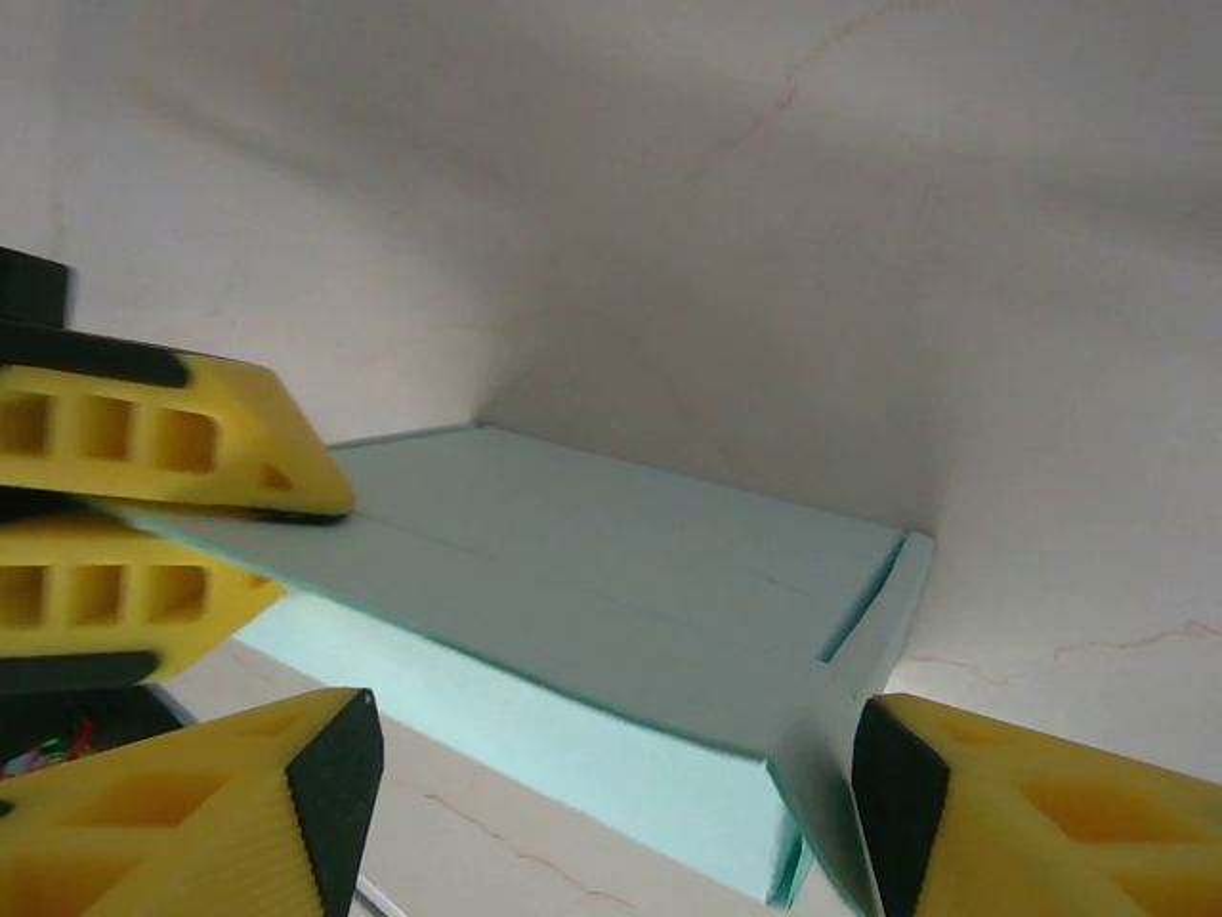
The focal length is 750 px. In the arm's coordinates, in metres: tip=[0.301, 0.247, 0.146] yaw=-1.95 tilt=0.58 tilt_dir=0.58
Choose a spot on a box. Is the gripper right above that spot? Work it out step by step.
Box: pixel (573, 591)
Spot straight below the gripper: (662, 685)
Gap right in the image: about -0.021 m
Gap up in the image: about 0.007 m
Image right, in the arm's axes = (cos(yaw), sin(yaw)) = (cos(-1.95), sin(-1.95)) = (-0.370, -0.929)
Image up, in the arm's axes = (-sin(yaw), cos(yaw)) = (0.929, -0.370)
Move = gap right * image right + gap up * image up = -0.021 * (-0.370, -0.929) + 0.007 * (0.929, -0.370) = (0.014, 0.017) m
Goal = tip + move = (0.301, 0.247) + (0.014, 0.017) = (0.315, 0.264) m
Distance to move = sqrt(0.014^2 + 0.017^2) = 0.022 m
Lined up (within 0.02 m)? 0.022 >= 0.02, so no
